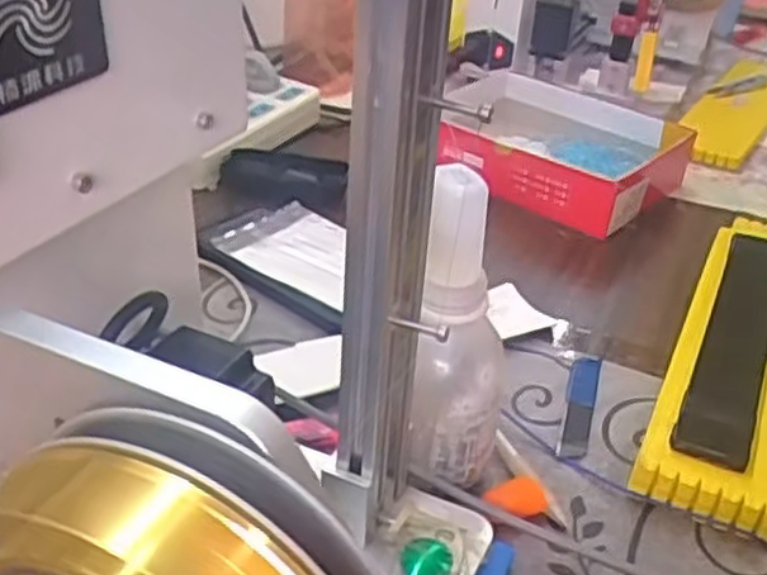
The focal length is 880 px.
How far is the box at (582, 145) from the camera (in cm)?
84.0
